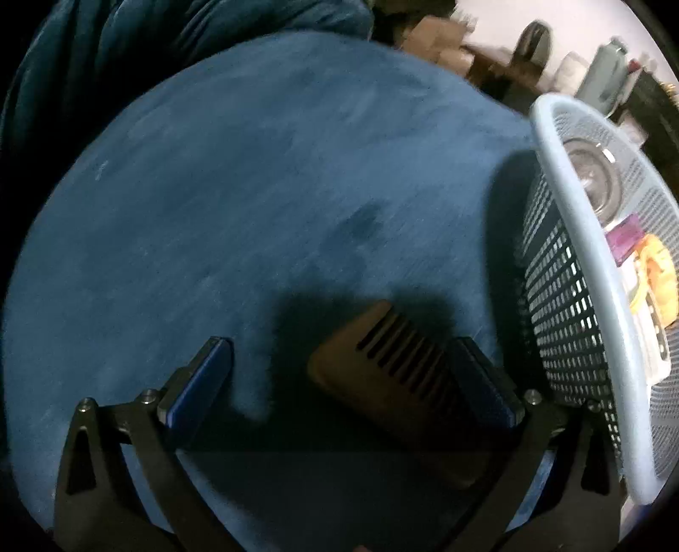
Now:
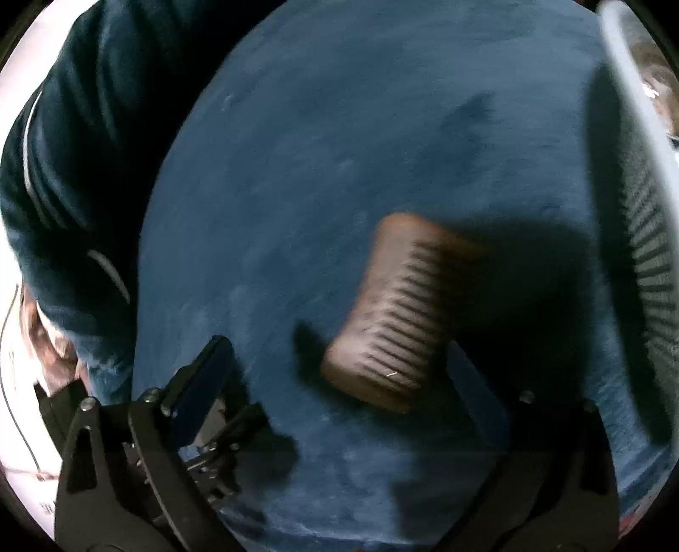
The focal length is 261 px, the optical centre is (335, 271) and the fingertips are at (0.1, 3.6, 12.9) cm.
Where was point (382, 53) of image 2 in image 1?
[262, 146]
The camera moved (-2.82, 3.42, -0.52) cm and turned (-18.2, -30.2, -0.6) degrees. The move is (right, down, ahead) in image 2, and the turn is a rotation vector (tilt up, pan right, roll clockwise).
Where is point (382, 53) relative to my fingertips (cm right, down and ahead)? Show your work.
Same point in image 1: (262, 146)
Lens distortion: too large to triangulate
Estimated depth ~ 16.1 cm
Right of the camera ~ 3.9 cm
Down from the camera ~ -18.4 cm
Offset = (right, down, depth) - fingertips = (3.9, -18.4, 16.1) - (0.1, 3.6, 12.9) = (3.8, -22.0, 3.2) cm
If I closed now, would that point be between the fingertips? no
